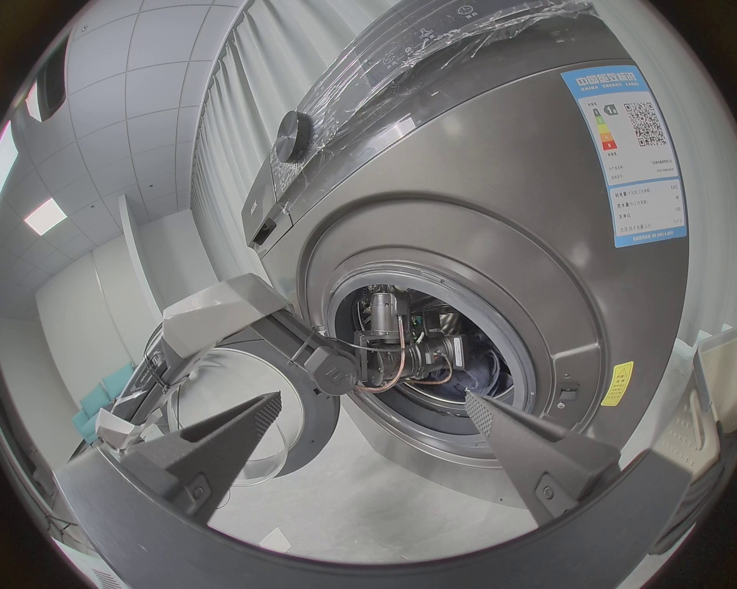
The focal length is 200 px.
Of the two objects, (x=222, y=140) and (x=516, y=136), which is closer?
(x=516, y=136)

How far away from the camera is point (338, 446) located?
667mm

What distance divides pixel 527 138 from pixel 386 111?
100 millimetres

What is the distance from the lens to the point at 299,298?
1.189 feet

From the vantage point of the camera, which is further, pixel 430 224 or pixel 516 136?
pixel 430 224

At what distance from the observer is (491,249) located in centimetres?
13.2

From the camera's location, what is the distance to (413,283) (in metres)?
0.190

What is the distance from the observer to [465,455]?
0.265m

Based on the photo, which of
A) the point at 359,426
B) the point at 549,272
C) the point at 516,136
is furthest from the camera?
the point at 359,426

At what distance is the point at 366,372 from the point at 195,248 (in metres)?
4.079

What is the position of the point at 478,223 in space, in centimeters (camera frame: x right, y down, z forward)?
(7.9, -5.1, 12.8)

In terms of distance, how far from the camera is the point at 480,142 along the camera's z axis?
0.098 m

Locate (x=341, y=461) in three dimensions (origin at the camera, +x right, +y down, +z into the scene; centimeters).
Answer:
(-10.3, 62.1, 59.8)

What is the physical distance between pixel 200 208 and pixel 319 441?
143.10 inches

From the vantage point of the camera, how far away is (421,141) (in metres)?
0.119

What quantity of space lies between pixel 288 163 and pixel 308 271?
16.3 centimetres

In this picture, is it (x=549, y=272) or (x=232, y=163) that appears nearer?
(x=549, y=272)

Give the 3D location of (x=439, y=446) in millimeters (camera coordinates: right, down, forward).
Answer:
(128, 280, 297)

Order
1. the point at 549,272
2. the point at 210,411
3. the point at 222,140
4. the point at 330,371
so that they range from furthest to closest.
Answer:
1. the point at 222,140
2. the point at 210,411
3. the point at 330,371
4. the point at 549,272

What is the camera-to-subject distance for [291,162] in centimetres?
18.9

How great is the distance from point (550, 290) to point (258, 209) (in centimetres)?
40.0

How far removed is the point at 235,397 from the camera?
315mm

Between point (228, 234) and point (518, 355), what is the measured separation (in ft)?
8.275
